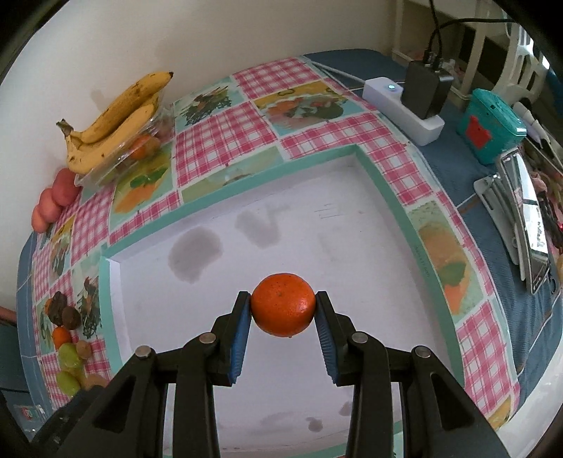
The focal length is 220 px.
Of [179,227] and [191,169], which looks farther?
[191,169]

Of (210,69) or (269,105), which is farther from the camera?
(210,69)

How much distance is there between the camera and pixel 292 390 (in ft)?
0.46

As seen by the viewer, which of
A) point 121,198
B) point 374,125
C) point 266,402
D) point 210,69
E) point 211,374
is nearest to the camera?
point 211,374

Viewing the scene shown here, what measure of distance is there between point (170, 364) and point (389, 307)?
154 millimetres

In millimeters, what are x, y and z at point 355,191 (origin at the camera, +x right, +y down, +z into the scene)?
(69, -47, 187)

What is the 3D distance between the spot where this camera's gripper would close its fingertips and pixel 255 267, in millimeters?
56

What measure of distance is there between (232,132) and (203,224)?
123 millimetres

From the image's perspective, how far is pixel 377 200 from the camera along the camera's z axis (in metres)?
0.17

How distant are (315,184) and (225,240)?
9.7 centimetres

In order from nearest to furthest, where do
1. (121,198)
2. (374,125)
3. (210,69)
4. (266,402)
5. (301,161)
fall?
(266,402) < (301,161) < (374,125) < (121,198) < (210,69)

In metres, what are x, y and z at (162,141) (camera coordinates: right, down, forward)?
(-0.172, -0.146, 0.255)

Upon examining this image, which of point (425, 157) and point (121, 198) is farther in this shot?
point (121, 198)

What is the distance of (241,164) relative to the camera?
21.4 cm

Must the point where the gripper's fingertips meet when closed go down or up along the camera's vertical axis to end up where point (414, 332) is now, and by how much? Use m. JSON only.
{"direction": "down", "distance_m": 0.036}

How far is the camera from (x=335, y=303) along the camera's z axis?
0.16m

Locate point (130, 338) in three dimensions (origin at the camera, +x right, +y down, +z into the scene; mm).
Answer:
(-160, 103, 173)

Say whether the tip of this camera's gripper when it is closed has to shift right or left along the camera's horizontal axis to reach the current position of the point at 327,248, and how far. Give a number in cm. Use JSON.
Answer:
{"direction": "right", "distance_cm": 3.7}

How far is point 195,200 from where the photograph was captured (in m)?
0.18

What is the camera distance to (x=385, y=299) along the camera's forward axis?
0.15 metres

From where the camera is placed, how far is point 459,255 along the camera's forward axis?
0.15m

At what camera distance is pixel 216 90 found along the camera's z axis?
29.5cm

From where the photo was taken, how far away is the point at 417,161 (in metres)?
0.19

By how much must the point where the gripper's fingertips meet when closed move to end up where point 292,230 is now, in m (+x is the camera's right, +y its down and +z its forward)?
(0.009, -0.046, 0.055)

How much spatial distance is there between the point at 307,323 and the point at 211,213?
0.14 meters

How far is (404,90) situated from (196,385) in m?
0.30

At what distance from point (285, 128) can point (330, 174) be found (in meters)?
0.08
